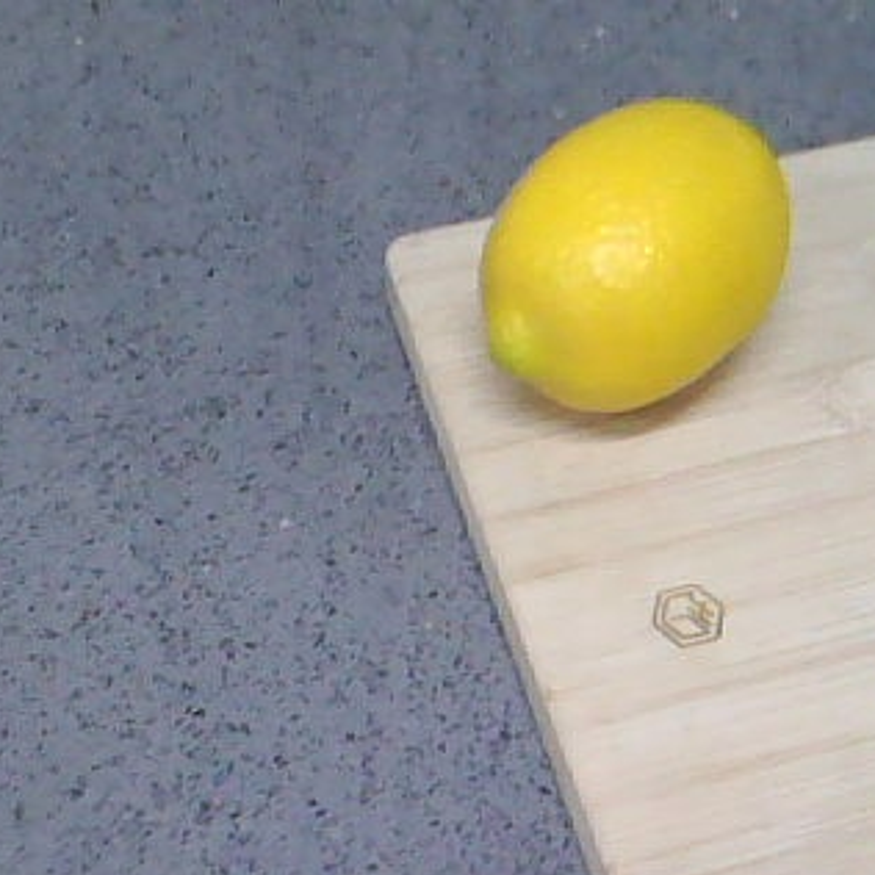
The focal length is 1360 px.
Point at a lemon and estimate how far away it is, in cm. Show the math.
Pixel: (635, 247)
Endpoints: (516, 373), (757, 132)
Size in the image = √((757 − 516)² + (373 − 132)²) = 341 px
True size ≈ 7.9 cm
Depth = focal length × true size ÷ size in the image = 1360 × 7.9 ÷ 341 = 31.5 cm
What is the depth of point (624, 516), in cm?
33.5
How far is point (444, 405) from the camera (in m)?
0.353
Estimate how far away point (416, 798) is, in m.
0.318
